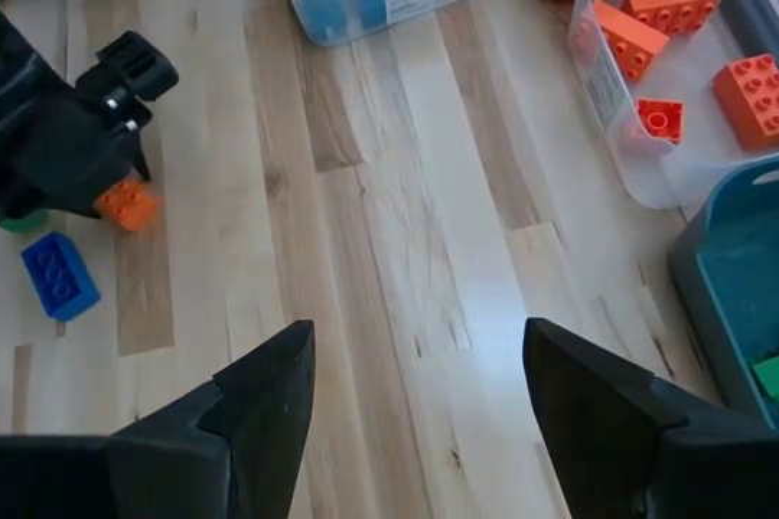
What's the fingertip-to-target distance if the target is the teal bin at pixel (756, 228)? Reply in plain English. The teal bin at pixel (756, 228) lies roughly 34.7 cm from the fingertips.
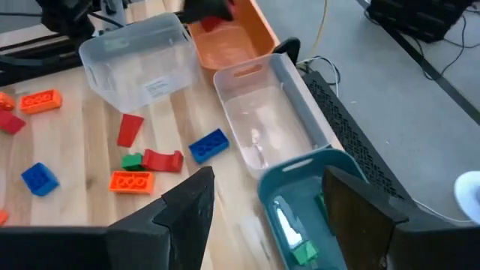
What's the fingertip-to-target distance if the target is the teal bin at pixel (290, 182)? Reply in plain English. The teal bin lies roughly 30.7 cm from the fingertips.
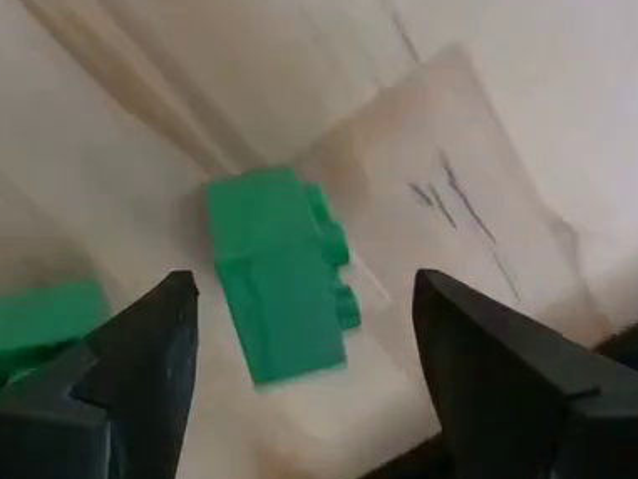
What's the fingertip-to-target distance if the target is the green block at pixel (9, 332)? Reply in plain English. The green block at pixel (9, 332) lies roughly 6.1 cm from the fingertips.
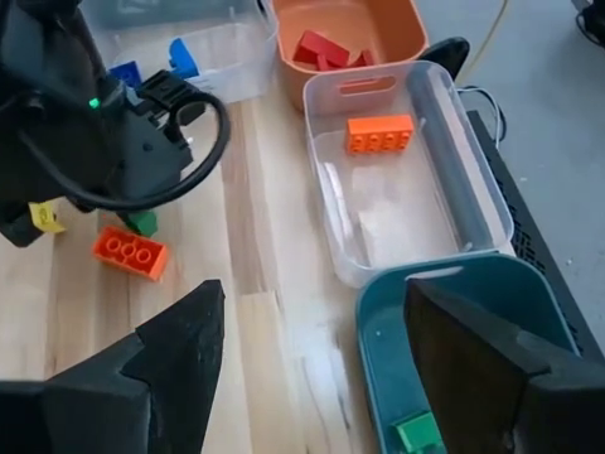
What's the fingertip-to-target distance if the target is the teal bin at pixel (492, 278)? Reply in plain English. The teal bin lies roughly 28.0 cm from the fingertips.
